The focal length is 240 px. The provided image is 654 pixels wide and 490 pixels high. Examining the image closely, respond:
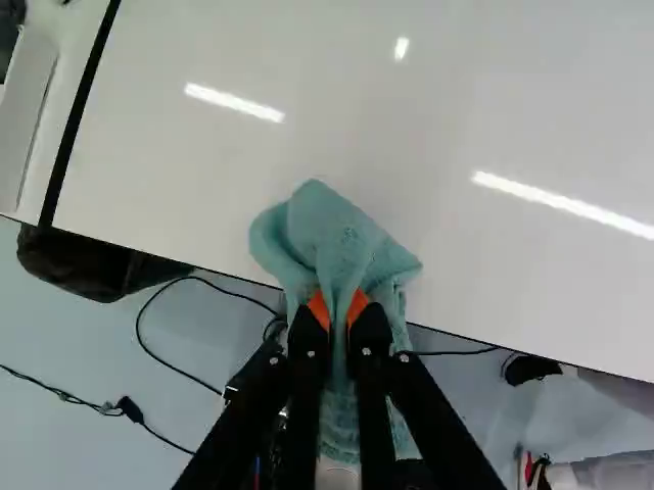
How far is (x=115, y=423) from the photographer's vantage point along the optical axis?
40.51 inches

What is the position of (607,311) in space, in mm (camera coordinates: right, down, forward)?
(304, 64, 264)

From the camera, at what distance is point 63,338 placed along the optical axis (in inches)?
40.20

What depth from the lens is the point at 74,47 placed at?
30.4 centimetres

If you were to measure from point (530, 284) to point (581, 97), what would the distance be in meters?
0.21

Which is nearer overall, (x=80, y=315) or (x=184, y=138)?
(x=184, y=138)

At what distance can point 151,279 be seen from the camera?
79.1 cm

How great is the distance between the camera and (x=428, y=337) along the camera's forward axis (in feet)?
3.33

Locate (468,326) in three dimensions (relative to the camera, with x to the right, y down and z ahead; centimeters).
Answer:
(14.3, 7.8, 26.3)

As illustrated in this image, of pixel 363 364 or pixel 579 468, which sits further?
pixel 579 468

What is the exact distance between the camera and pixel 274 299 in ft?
3.32

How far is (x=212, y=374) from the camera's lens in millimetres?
1023

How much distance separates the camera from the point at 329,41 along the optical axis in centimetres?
25.8

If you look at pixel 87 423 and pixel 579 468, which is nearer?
pixel 579 468

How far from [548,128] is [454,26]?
0.494 ft

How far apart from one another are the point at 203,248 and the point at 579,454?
1.69m

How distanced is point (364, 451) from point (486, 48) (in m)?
0.37
